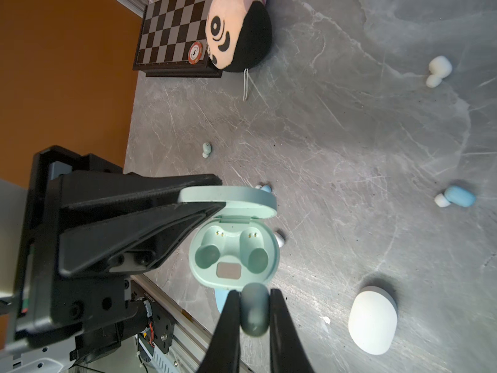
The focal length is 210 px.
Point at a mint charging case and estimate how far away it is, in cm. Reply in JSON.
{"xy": [234, 247], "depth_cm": 12.9}
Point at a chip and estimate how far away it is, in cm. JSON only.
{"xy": [195, 53], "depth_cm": 39.9}
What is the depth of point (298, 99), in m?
0.308
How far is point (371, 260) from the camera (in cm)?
23.9
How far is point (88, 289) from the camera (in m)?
0.110
